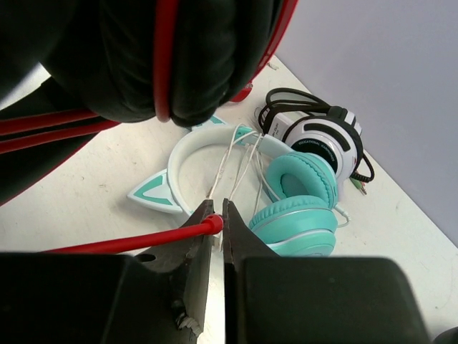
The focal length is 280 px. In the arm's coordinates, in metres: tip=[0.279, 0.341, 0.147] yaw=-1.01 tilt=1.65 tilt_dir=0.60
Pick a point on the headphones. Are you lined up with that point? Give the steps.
Headphones: at (331, 135)
Going straight down, the gripper lands at: (156, 293)
Gap right in the picture ~ 0.161 m
Gap up in the picture ~ 0.187 m
Picture right, in the arm's axes = (cos(yaw), sin(yaw)) = (cos(-1.01), sin(-1.01)) = (0.532, -0.847)
Picture up, in the arm's axes = (-sin(yaw), cos(yaw)) = (0.847, 0.532)
Move = gap right * picture right + gap up * picture up = 0.161 * (0.532, -0.847) + 0.187 * (0.847, 0.532) = (0.244, -0.037) m
New position = tip + move = (0.279, 0.341) + (0.244, -0.037) = (0.523, 0.304) m
Distance to move = sqrt(0.244**2 + (-0.037)**2) = 0.247 m
Lined up (within 0.02 m)? 0.247 >= 0.02, so no
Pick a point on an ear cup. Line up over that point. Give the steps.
Ear cup: at (295, 173)
Going straight down, the gripper lands at: (156, 293)
Gap right in the picture ~ 0.119 m
Gap up in the picture ~ 0.133 m
Picture right, in the arm's axes = (cos(yaw), sin(yaw)) = (cos(-1.01), sin(-1.01)) = (0.532, -0.847)
Picture up, in the arm's axes = (-sin(yaw), cos(yaw)) = (0.847, 0.532)
Move = gap right * picture right + gap up * picture up = 0.119 * (0.532, -0.847) + 0.133 * (0.847, 0.532) = (0.176, -0.030) m
New position = tip + move = (0.279, 0.341) + (0.176, -0.030) = (0.455, 0.311) m
Distance to move = sqrt(0.176**2 + (-0.030)**2) = 0.179 m
Lined up to begin with (within 0.02 m)? 0.179 >= 0.02, so no
